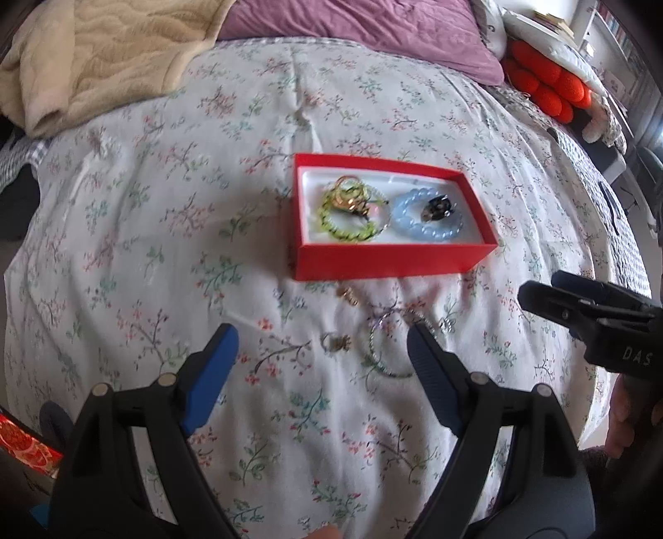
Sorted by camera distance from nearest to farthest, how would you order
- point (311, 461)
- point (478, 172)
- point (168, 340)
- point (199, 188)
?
1. point (311, 461)
2. point (168, 340)
3. point (199, 188)
4. point (478, 172)

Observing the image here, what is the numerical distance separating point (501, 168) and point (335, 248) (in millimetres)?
365

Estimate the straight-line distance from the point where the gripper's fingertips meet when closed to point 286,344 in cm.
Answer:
6.7

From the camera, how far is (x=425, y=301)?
0.219 m

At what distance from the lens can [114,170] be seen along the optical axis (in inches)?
10.11

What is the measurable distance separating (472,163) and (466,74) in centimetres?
46.4

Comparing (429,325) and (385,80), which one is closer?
(429,325)

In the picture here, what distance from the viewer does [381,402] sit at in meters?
0.177

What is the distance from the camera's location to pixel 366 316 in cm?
20.9

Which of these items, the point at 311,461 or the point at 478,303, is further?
the point at 478,303

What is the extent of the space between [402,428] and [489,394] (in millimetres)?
138

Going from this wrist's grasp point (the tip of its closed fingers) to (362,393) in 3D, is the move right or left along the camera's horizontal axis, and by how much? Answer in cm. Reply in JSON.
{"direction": "right", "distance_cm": 3.3}

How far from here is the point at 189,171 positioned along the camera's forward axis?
244mm

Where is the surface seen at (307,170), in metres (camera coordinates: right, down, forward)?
(-0.012, -0.079, 0.213)

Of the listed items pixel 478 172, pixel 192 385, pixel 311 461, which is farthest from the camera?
pixel 478 172

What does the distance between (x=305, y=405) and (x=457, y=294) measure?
175 mm

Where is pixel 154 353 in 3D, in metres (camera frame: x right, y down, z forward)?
(-0.135, 0.075, 0.165)

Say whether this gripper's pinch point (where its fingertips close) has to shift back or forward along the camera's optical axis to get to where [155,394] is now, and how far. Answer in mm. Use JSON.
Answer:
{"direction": "back", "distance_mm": 70}

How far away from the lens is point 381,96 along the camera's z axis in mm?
329

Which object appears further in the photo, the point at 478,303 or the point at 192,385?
the point at 478,303

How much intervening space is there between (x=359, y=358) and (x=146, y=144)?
1.242 ft

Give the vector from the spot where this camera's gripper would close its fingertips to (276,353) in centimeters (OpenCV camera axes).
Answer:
(-3.3, 3.4, 5.0)

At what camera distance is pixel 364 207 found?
20.5 cm

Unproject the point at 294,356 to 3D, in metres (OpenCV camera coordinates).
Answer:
(-0.020, 0.072, 0.182)

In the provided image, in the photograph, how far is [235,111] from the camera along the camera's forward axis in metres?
0.299

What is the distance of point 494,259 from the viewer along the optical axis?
0.803 ft

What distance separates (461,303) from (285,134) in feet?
0.891
